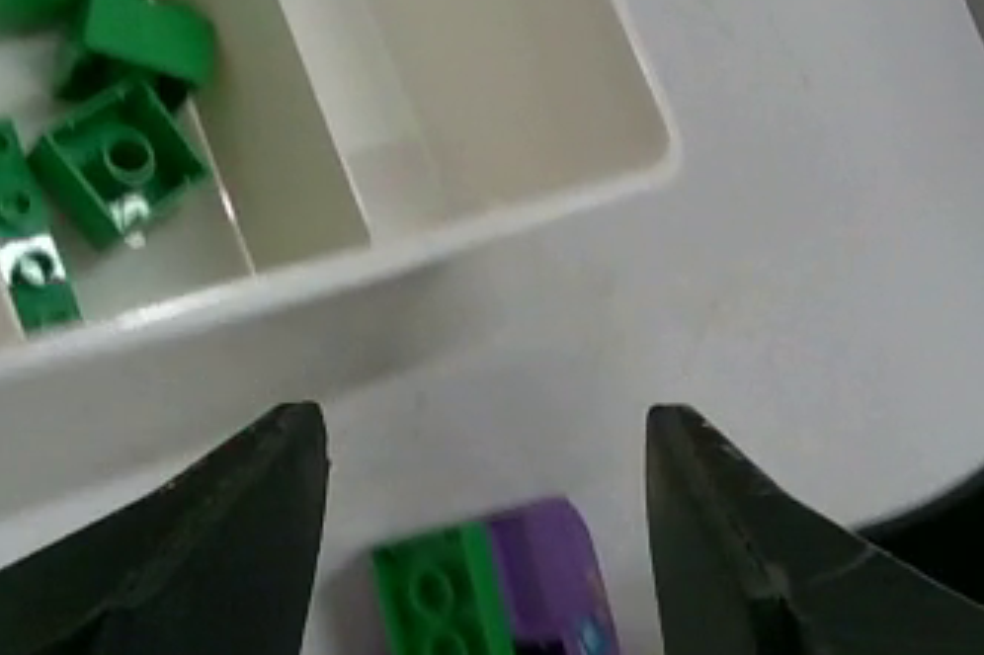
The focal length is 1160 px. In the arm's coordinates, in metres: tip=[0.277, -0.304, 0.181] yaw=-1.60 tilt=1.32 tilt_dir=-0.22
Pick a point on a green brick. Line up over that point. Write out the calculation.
Green brick: pixel (437, 582)
Going straight down, the gripper lands at: (91, 580)
Error right in the image ~ 0.077 m
Error up in the image ~ 0.001 m
Image right, in the arm's axes = (cos(yaw), sin(yaw)) = (cos(-1.60), sin(-1.60)) = (-0.029, -1.000)
Image up, in the arm's axes = (-sin(yaw), cos(yaw)) = (1.000, -0.029)
Move = error right * image right + error up * image up = 0.077 * (-0.029, -1.000) + 0.001 * (1.000, -0.029) = (-0.001, -0.077) m
Target = tip + move = (0.277, -0.304) + (-0.001, -0.077) = (0.276, -0.381) m
Distance to move = sqrt((-0.001)**2 + (-0.077)**2) = 0.077 m
Lined up before moving (within 0.02 m)? 0.077 >= 0.02, so no
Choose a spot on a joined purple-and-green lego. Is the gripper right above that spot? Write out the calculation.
Joined purple-and-green lego: pixel (549, 582)
Going straight down, the gripper lands at: (91, 580)
Error right in the image ~ 0.100 m
Error up in the image ~ 0.001 m
Image right, in the arm's axes = (cos(yaw), sin(yaw)) = (cos(-1.60), sin(-1.60)) = (-0.029, -1.000)
Image up, in the arm's axes = (-sin(yaw), cos(yaw)) = (1.000, -0.029)
Move = error right * image right + error up * image up = 0.100 * (-0.029, -1.000) + 0.001 * (1.000, -0.029) = (-0.002, -0.100) m
Target = tip + move = (0.277, -0.304) + (-0.002, -0.100) = (0.275, -0.404) m
Distance to move = sqrt((-0.002)**2 + (-0.100)**2) = 0.100 m
Lined up (within 0.02 m)? 0.100 >= 0.02, so no
